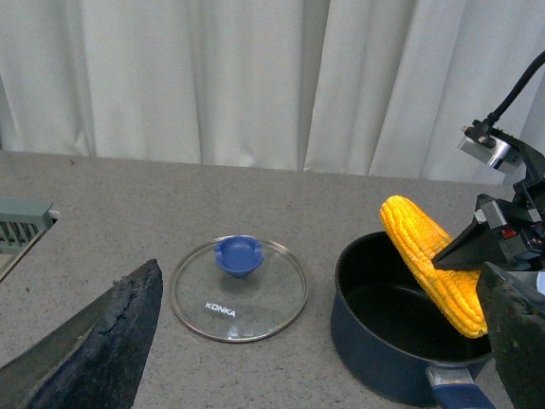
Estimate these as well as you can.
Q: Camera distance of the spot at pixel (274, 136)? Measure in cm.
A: 68.5 cm from the camera.
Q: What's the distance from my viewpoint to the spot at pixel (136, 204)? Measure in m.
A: 0.612 m.
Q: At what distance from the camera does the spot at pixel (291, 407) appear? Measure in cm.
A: About 35.0 cm from the camera.
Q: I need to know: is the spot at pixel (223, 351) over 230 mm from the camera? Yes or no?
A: yes
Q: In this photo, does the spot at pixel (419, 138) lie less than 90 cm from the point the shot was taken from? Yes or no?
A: yes
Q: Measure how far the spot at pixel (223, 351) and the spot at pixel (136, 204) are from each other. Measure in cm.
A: Approximately 31.3 cm.
